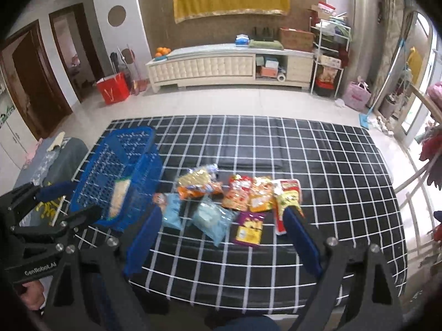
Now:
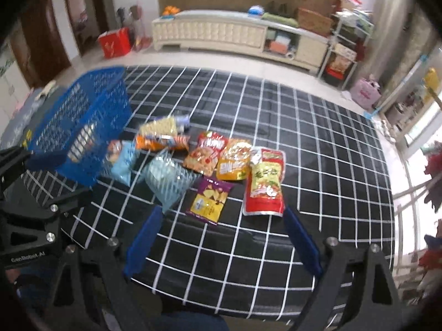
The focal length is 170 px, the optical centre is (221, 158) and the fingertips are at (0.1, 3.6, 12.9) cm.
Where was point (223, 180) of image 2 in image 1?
[256, 212]
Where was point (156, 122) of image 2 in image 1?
[190, 173]
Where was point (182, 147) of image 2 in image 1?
[218, 192]
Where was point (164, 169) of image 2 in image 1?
[211, 212]
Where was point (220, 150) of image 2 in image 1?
[248, 189]
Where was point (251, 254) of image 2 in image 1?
[288, 263]
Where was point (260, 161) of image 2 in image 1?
[282, 192]
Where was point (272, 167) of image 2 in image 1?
[291, 194]
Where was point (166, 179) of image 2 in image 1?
[214, 220]
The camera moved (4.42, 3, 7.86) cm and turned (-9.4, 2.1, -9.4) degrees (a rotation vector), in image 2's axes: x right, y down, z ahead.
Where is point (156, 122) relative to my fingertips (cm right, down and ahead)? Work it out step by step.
Same point in image 1: (190, 173)
Lens distortion: too large to triangulate
Depth by eye ≈ 31.2 cm
Right of the camera ≈ -13.0 cm
Down from the camera ≈ -7.2 cm
From the fingertips = (right, down, depth) - fingertips = (-13.0, -7.2, 31.2) - (0.1, 3.6, 12.9) = (-13.1, -10.8, 18.3) cm
Between the fingers? no
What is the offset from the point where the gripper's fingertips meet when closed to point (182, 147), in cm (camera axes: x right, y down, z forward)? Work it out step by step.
Same point in image 1: (218, 192)
Lens distortion: small
Without the rotation = (218, 192) rotated by (9.4, -2.1, 9.4) degrees = (209, 162)
Shift in x = 209 - 182 = 27 px
Pixels from centre = 209 - 221 = -12 px
Depth = (focal length · move right - pixels from centre · move ahead) / shift = (170 · 4.42 - (-12) · 7.86) / 27 = (751.4 - (-94.32)) / 27 = 845.72 / 27 = 31.3 cm
Right of the camera ≈ -7.4 cm
Down from the camera ≈ -2.1 cm
From the fingertips = (right, down, depth) - fingertips = (-7.4, -2.1, 31.3) - (0.1, 3.6, 12.9) = (-7.5, -5.7, 18.4) cm
Between the fingers? no
